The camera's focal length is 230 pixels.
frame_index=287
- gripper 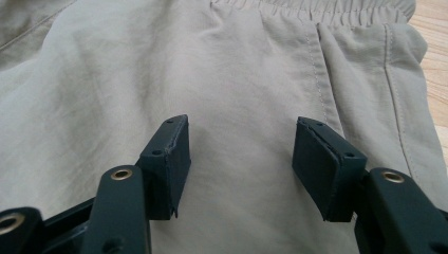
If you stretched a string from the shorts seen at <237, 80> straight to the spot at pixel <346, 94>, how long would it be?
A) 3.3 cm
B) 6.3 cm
B
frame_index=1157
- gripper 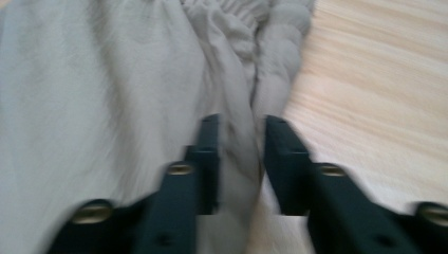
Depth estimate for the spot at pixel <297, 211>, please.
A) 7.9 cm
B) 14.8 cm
A
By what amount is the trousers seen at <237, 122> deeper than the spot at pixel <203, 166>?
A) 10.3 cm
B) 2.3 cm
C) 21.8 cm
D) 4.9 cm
D
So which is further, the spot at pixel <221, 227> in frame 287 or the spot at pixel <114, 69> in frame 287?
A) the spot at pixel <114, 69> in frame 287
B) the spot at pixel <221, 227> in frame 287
A
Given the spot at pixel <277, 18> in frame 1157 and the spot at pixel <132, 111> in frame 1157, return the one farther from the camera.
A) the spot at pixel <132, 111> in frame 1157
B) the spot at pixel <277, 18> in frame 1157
B
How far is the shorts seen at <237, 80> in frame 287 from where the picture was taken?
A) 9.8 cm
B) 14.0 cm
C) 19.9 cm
B
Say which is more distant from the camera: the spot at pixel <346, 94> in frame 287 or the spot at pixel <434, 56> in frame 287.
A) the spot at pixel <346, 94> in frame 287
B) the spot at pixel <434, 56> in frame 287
B
